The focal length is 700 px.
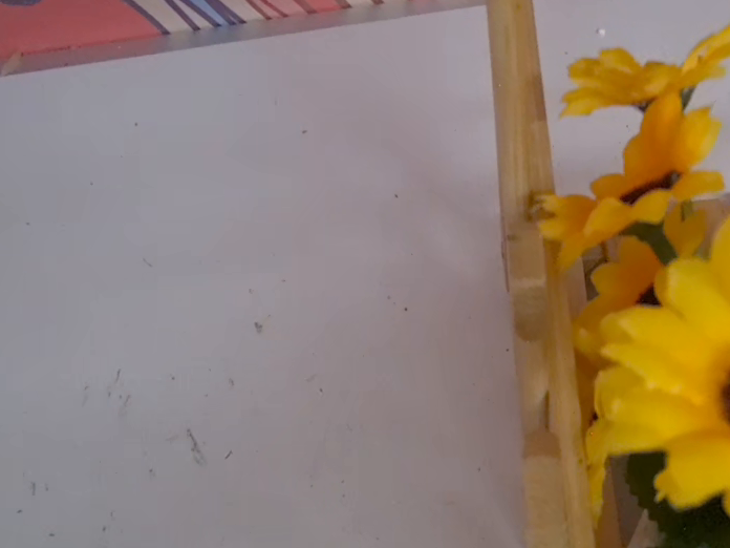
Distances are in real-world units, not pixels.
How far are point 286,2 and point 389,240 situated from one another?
0.177m

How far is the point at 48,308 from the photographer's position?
0.351m

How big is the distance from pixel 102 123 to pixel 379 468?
0.225 m

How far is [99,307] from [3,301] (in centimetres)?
4.1

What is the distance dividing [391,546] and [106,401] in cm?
13.2

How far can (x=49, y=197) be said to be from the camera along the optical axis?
0.385 meters

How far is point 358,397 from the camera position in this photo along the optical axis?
0.294m

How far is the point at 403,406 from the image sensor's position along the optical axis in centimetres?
28.7

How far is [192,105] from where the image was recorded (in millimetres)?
403

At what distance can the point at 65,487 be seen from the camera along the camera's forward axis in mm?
302

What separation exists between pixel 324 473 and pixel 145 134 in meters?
0.195

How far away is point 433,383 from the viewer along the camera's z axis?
29.0 centimetres

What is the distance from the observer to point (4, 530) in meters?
0.297

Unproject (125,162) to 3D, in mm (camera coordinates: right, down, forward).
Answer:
(-104, -45, 390)

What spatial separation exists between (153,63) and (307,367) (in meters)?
0.192

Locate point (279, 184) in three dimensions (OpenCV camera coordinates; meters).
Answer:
(-0.034, -0.036, 0.365)

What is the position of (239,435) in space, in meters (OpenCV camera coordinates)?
(-0.046, 0.061, 0.297)

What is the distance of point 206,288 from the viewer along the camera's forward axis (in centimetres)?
34.0
